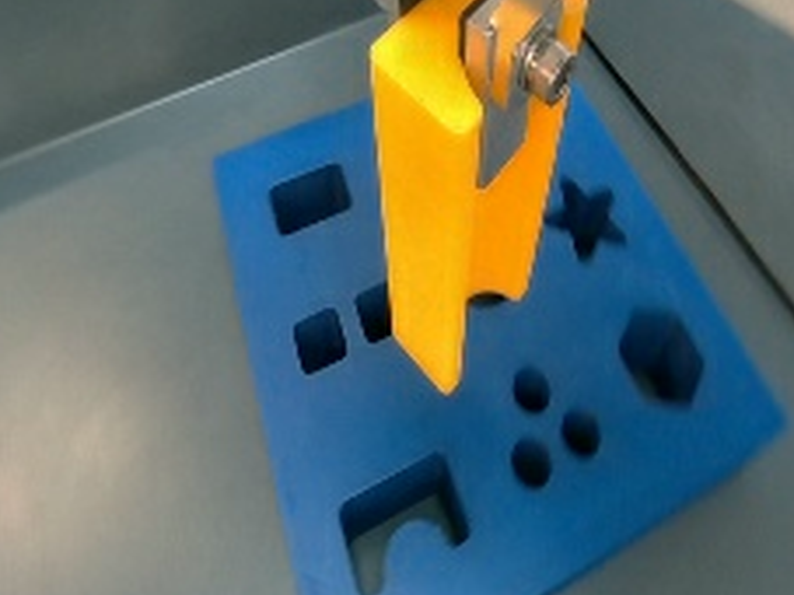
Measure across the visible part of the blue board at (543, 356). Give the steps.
Real size ~ 23.3 cm
Opposite edges: (264, 418), (722, 317)
Size in pixels = sqrt((722 - 264)**2 + (418 - 317)**2) = 469 px
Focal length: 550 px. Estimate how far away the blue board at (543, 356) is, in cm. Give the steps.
Depth = focal length * real size / size in pixels = 550 * 23.3 / 469 = 27.3 cm
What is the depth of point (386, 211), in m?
0.155
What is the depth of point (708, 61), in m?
0.366
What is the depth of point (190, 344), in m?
0.321
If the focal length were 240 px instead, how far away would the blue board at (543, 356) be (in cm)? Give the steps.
Depth = focal length * real size / size in pixels = 240 * 23.3 / 469 = 11.9 cm
